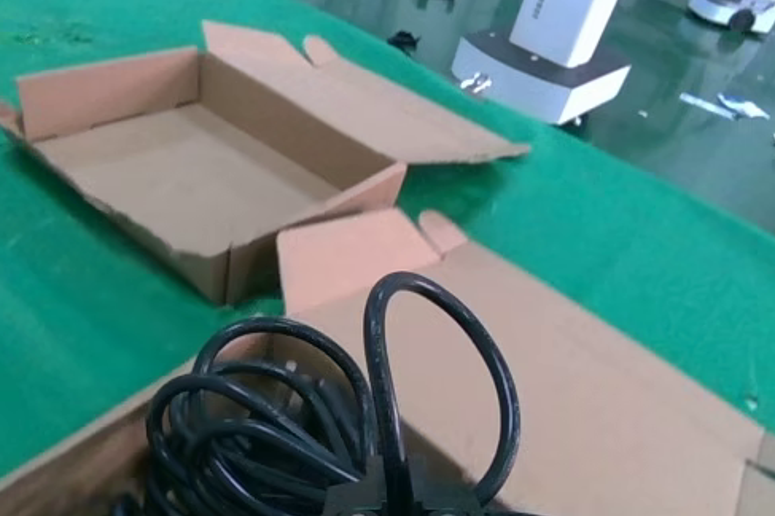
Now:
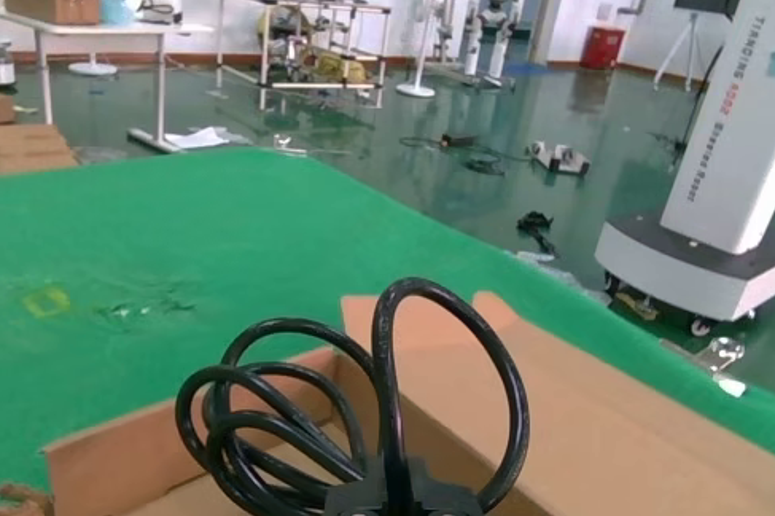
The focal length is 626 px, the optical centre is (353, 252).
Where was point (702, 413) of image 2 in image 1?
[449, 110]
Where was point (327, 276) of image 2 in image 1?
[194, 26]
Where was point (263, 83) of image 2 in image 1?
out of view
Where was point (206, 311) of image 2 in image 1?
[100, 42]
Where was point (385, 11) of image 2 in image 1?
out of view
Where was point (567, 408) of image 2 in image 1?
[356, 98]
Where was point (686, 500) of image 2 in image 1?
[414, 135]
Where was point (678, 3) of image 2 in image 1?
out of view
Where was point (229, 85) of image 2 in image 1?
out of view
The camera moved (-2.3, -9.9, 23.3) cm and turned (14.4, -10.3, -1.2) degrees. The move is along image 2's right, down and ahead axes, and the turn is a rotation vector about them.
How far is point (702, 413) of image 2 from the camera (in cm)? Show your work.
In image 1: (449, 110)
Lens distortion: small
Without the rotation = (449, 110) rotated by (-14.4, 10.3, 1.2) degrees = (567, 271)
Parallax in y = 271 - 413 = -142 px
Pixels from centre = 271 - 252 = 19 px
Depth = (focal length * move down - pixels from centre * move ahead) / parallax = (626 * (-9.9) - 19 * 23.3) / (-142) = (-6197.4 - 442.7) / (-142) = -6640.1 / (-142) = 46.8 cm
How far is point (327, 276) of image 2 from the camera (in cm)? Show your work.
In image 1: (194, 26)
Lens distortion: small
Without the rotation = (194, 26) rotated by (-14.4, 10.3, 1.2) degrees = (318, 194)
Parallax in y = 194 - 276 = -82 px
Pixels from centre = 194 - 252 = -58 px
Depth = (focal length * move down - pixels from centre * move ahead) / parallax = (626 * (-9.9) - (-58) * 23.3) / (-82) = (-6197.4 - (-1351.4)) / (-82) = -4846 / (-82) = 59.1 cm
